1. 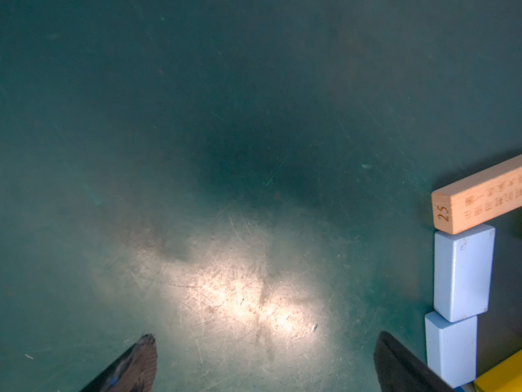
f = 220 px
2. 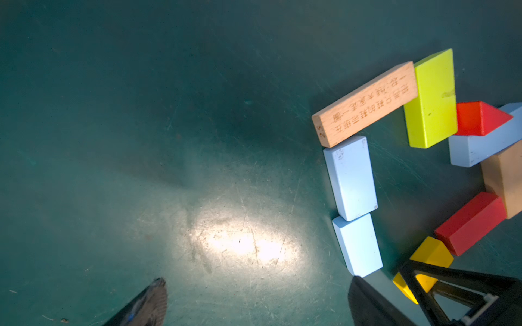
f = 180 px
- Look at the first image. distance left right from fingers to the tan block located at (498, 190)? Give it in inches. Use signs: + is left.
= -5.4
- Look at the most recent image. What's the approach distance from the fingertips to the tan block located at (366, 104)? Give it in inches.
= 2.9
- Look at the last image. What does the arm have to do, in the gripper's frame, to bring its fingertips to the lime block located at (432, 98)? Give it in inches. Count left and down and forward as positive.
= (-5.1, -2.8, +3.2)
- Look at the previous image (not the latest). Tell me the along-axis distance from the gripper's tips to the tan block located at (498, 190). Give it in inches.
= 2.2
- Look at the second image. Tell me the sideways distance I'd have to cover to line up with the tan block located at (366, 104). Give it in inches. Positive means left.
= -3.0
